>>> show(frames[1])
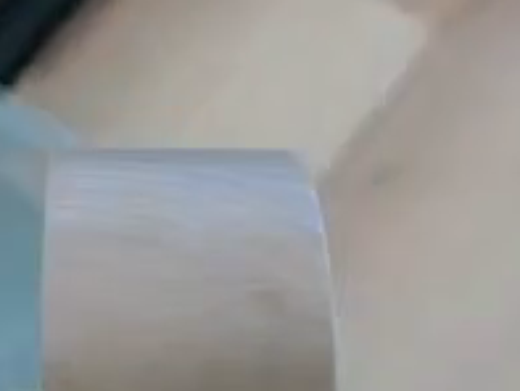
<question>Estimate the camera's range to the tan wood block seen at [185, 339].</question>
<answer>About 9.6 cm</answer>
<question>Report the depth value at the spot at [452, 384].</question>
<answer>About 24.6 cm</answer>
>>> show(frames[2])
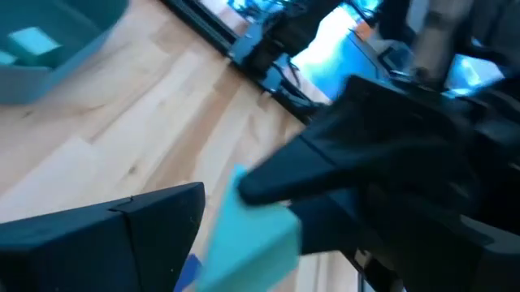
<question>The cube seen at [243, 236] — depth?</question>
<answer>About 9.0 cm</answer>
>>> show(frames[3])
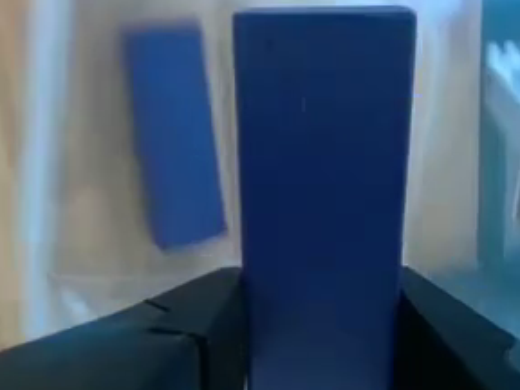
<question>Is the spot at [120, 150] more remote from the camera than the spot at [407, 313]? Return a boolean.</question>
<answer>True</answer>
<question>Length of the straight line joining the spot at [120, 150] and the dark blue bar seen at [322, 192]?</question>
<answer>About 13.5 cm</answer>
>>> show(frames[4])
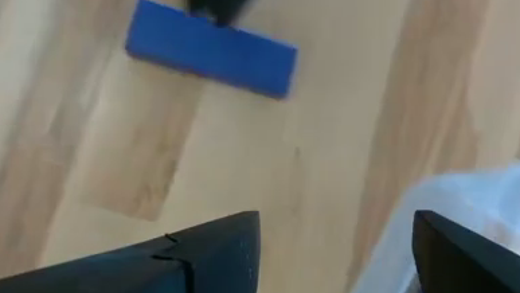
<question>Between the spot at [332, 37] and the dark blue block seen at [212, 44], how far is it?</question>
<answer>About 6.3 cm</answer>
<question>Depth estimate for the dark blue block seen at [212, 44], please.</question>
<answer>About 20.3 cm</answer>
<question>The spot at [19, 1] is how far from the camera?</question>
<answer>About 20.2 cm</answer>
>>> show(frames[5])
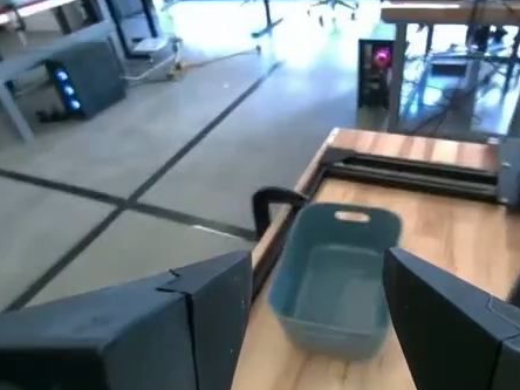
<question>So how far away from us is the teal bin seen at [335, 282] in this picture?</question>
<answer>About 53.4 cm</answer>
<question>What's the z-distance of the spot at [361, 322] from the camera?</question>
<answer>About 48.1 cm</answer>
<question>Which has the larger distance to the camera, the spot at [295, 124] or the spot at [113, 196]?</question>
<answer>The spot at [295, 124]</answer>
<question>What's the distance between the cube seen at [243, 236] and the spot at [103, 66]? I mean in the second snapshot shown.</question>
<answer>About 37.3 cm</answer>
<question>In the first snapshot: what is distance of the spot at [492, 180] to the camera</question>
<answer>About 26.8 cm</answer>
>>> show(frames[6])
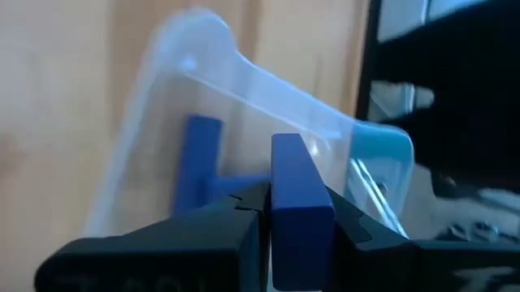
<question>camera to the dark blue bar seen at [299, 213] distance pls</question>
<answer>About 6.7 cm</answer>
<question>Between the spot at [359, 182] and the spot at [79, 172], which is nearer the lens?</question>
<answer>The spot at [79, 172]</answer>
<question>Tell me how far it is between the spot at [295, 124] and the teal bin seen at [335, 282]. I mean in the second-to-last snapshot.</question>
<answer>About 226.8 cm</answer>
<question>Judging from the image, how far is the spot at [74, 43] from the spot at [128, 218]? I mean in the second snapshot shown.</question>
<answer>About 38.8 cm</answer>
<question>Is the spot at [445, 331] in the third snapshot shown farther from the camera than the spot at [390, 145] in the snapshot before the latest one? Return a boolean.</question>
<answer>False</answer>
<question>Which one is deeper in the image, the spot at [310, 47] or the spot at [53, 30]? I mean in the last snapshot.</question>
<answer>The spot at [310, 47]</answer>
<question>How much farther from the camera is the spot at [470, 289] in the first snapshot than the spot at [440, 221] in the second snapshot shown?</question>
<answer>18.7 cm</answer>
